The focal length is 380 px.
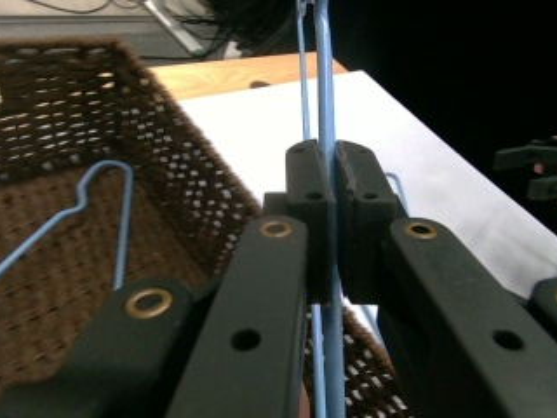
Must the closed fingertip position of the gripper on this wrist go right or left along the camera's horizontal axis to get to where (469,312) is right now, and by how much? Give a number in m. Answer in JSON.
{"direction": "right", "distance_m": 0.017}

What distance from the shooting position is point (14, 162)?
0.34 metres

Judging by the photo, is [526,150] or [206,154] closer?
[206,154]

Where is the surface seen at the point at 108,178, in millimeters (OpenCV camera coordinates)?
(-160, -29, 369)

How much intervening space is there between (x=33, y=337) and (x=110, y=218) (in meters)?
0.11

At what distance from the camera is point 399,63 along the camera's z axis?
1.35 meters

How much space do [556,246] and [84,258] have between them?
0.66 meters

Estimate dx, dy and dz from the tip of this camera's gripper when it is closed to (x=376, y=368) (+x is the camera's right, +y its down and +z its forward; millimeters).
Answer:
(44, 95, 103)

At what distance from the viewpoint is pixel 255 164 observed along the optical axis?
0.46m

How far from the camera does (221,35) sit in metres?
2.04

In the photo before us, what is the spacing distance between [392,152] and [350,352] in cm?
43.0

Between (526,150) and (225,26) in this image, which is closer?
(526,150)

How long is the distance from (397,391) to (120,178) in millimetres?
305

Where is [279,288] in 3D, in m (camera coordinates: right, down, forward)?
(0.000, 0.013, 0.063)

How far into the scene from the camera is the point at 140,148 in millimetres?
351

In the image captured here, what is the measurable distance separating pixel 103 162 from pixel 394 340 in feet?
1.16

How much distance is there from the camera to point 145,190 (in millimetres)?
371

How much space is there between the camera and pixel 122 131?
369 mm

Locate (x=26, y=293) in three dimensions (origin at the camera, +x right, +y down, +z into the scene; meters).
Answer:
(-0.179, 0.060, 0.281)

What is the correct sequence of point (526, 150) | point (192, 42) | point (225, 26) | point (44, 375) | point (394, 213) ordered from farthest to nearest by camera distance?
point (225, 26) → point (192, 42) → point (526, 150) → point (44, 375) → point (394, 213)

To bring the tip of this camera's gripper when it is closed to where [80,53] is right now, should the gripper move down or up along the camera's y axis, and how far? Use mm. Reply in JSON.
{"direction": "up", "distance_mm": 118}

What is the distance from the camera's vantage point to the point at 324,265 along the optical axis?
0.09 m

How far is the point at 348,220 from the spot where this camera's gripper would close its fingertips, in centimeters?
2.0

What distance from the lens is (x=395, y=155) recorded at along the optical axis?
58.8 cm

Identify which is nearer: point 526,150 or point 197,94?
point 526,150

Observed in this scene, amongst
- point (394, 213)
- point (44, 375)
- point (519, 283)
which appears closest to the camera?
point (394, 213)
